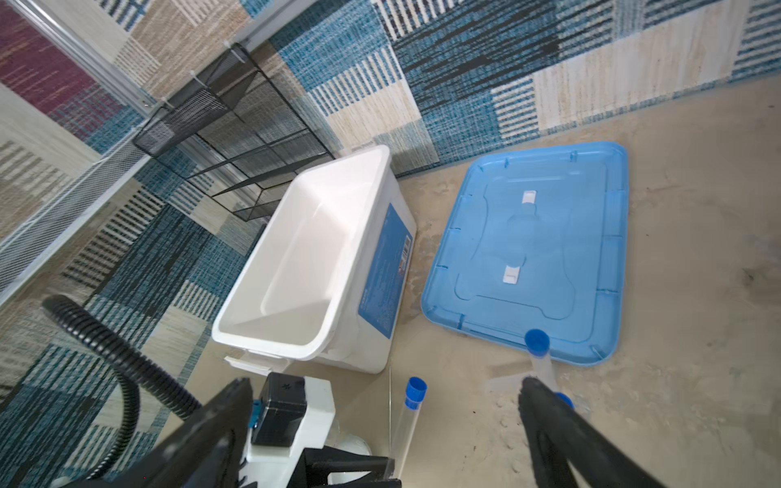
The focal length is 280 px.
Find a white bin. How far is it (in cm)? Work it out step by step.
Location: (307, 307)
Opposite edges: (257, 244), (405, 278)
Size in pixels = √((405 − 257)² + (278 − 244)²) = 152 px
True size ≈ 26.4 cm
Distance = focal length × true size / size in pixels = 280 × 26.4 / 152 = 48.6 cm
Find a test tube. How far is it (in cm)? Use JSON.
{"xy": [538, 341], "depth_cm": 20.1}
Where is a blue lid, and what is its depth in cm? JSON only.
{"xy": [527, 268], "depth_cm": 39.5}
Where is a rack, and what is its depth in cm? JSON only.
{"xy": [242, 139], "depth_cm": 74.6}
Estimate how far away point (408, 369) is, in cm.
40.9
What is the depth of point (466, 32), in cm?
45.7
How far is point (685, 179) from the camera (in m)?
0.362
